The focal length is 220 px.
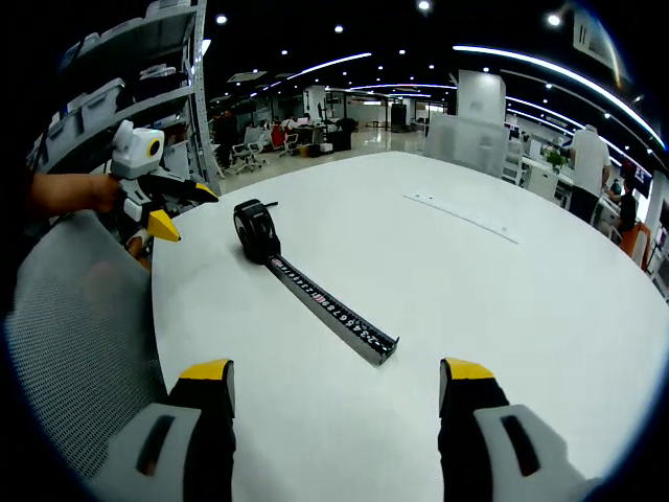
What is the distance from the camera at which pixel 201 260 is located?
338mm

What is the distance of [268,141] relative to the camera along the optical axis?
4705 millimetres

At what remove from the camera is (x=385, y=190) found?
0.55 m

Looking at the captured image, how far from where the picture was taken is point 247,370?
18.5 centimetres

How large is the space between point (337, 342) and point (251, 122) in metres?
6.80

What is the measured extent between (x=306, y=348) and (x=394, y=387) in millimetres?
94

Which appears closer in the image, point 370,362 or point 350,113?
point 370,362

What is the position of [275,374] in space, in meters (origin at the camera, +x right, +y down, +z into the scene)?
(-0.061, 0.111, 0.184)

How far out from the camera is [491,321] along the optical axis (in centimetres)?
21.5

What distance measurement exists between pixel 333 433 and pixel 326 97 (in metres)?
6.91

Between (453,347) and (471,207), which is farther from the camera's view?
(471,207)

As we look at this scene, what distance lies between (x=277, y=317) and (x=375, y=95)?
7.04 metres

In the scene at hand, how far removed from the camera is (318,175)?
2.287 feet

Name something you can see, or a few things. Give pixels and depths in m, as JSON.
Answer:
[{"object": "blade", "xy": [331, 309], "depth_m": 0.234}, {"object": "case", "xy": [253, 229], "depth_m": 0.296}]

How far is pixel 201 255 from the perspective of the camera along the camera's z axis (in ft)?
1.16

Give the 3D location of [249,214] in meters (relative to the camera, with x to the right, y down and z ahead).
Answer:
(-0.128, -0.063, 0.293)

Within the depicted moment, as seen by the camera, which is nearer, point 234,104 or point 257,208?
point 257,208

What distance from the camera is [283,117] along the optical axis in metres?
5.41
